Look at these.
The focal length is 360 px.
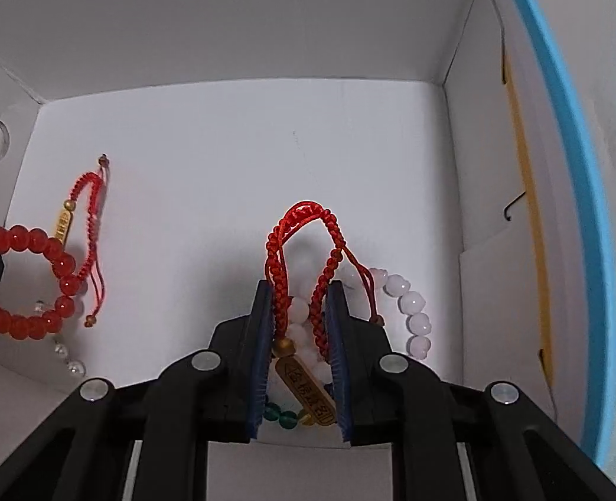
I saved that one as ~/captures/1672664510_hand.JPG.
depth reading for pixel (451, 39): 6.7 inches
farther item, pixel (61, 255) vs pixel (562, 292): pixel (61, 255)
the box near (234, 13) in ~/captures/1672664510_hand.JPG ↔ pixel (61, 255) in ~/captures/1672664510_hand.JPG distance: 6.6 inches
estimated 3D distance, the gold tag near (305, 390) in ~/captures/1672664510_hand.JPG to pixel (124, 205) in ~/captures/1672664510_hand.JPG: 6.1 inches
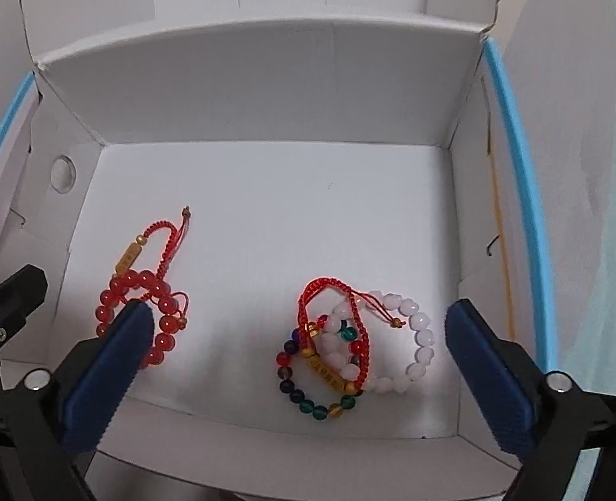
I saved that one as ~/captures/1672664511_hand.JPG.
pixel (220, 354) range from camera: 9.5 inches
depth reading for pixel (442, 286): 9.5 inches
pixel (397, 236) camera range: 10.1 inches
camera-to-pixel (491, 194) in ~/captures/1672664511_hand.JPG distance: 7.1 inches
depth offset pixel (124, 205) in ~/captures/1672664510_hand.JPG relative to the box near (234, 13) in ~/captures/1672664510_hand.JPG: 1.8 inches
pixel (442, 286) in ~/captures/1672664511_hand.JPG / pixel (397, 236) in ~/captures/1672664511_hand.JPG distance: 1.9 inches
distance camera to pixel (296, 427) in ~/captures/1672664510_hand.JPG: 7.0 inches
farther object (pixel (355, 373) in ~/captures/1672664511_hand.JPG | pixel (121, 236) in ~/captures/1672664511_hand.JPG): pixel (121, 236) in ~/captures/1672664511_hand.JPG
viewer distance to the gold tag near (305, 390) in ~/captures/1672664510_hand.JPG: 6.4 inches
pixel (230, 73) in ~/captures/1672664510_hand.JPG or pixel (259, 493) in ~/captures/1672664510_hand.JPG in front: pixel (259, 493) in ~/captures/1672664510_hand.JPG
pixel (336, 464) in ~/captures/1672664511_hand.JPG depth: 6.1 inches
